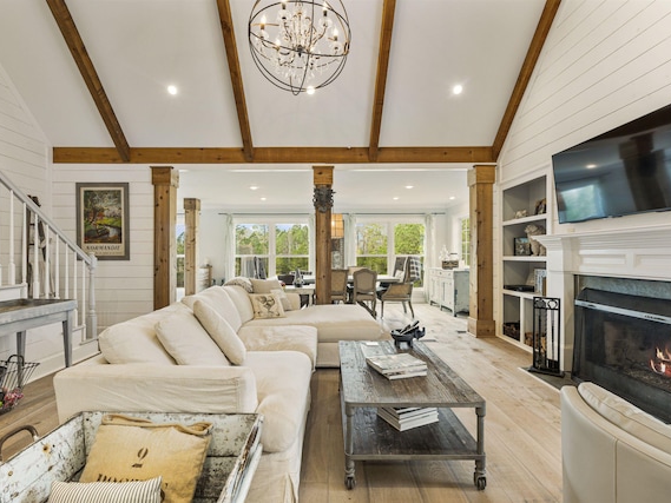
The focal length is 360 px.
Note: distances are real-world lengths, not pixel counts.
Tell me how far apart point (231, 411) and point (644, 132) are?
3.06 meters

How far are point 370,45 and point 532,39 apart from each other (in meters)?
1.70

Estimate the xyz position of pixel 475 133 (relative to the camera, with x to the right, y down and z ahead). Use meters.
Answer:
(1.82, -1.54, 4.70)

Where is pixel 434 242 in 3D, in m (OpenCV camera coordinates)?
(2.37, -0.23, 8.65)

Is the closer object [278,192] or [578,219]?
[578,219]

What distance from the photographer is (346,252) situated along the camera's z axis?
857cm

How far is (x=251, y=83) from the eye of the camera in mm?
4039

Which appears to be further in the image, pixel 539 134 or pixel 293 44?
pixel 539 134

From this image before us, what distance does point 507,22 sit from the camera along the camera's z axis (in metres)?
3.66

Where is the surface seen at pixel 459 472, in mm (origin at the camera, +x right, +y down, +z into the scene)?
(655, 1177, 1913)

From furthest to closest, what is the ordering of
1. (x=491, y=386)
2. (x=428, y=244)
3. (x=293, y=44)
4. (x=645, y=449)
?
(x=428, y=244), (x=491, y=386), (x=293, y=44), (x=645, y=449)

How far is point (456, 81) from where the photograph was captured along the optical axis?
410 centimetres

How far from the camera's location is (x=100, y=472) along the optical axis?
45.8 inches

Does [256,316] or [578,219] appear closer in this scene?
[578,219]

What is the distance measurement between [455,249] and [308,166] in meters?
4.81

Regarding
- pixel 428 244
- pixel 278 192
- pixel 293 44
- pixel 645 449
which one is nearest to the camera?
pixel 645 449

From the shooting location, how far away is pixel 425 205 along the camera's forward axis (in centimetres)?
854

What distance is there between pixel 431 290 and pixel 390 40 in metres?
5.80

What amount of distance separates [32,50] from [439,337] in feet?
19.1

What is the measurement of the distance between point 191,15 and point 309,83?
1.34m

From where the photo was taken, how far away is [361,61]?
391 cm

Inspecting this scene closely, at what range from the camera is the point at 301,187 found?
21.8ft

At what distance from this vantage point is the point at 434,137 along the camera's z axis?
4743mm
